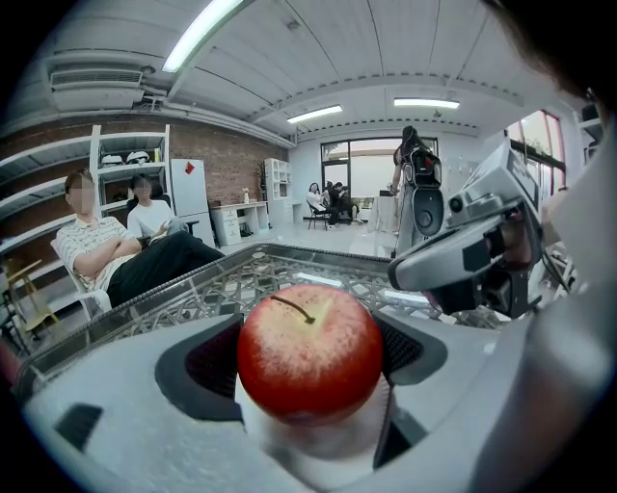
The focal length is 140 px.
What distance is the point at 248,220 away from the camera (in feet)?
10.370

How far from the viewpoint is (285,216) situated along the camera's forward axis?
3.955m

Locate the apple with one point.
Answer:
(308,352)

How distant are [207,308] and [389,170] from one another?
4914mm

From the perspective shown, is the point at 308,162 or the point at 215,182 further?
the point at 308,162

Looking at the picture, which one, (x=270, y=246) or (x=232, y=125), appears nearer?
(x=270, y=246)

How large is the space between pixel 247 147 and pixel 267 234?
7.387ft

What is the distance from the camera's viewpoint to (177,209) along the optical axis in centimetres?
159.7

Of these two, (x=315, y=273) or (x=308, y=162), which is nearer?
(x=315, y=273)

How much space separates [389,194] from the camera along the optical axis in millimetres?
1916

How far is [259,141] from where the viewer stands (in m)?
3.356

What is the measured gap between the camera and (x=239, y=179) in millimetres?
3050

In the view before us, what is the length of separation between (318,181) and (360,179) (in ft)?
4.250

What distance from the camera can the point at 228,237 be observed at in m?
2.465

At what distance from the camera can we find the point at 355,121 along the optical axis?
125.41 inches

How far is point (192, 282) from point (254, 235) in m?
3.087

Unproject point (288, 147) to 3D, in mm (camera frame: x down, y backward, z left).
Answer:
(-3162, -4273, 639)

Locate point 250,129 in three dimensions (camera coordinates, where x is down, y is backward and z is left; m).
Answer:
(-2.625, -2.706, 1.331)
